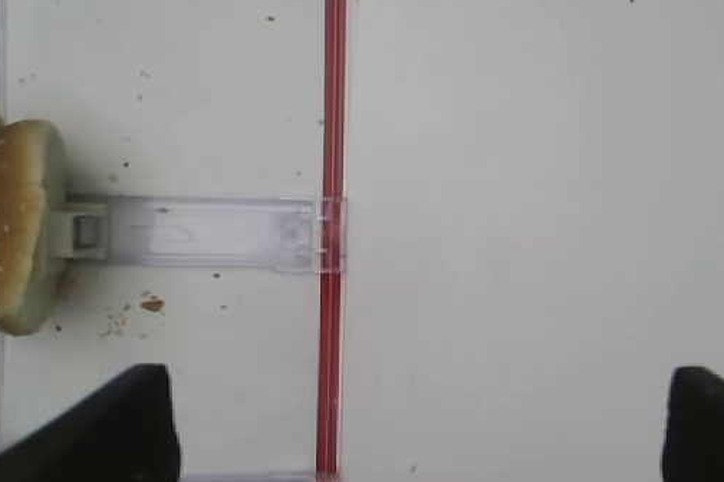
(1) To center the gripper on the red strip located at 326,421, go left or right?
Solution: left
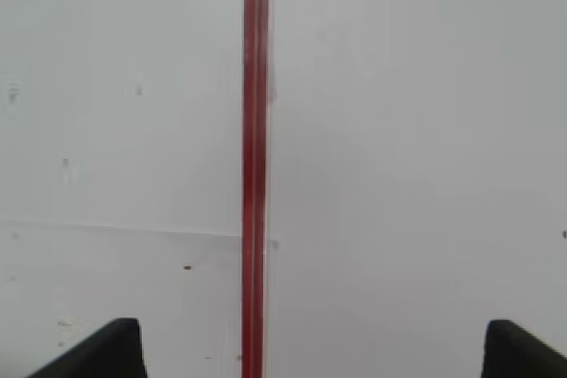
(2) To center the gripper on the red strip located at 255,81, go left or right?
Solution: left
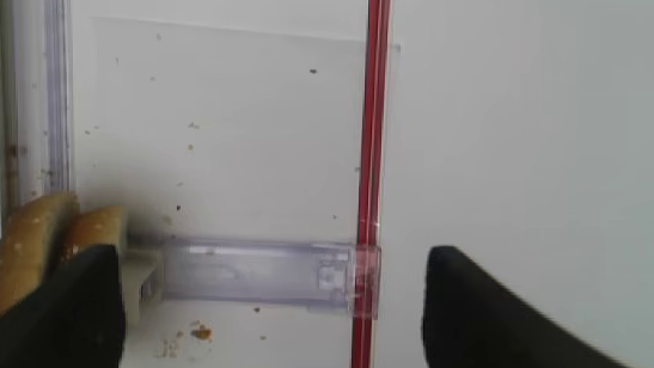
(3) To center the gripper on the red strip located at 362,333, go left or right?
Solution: right
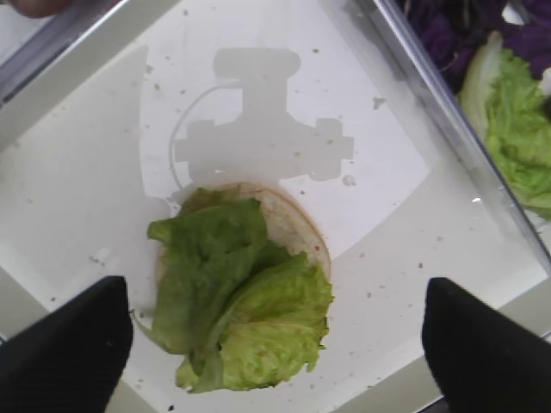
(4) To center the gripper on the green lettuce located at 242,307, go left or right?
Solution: left
